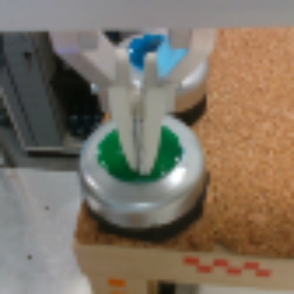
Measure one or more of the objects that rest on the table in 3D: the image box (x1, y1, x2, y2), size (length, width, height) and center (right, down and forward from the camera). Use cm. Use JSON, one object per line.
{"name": "round silver metal container", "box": [80, 116, 206, 228], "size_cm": [6.5, 5.5, 3.8], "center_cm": [-0.2, 1.9, 20.1]}

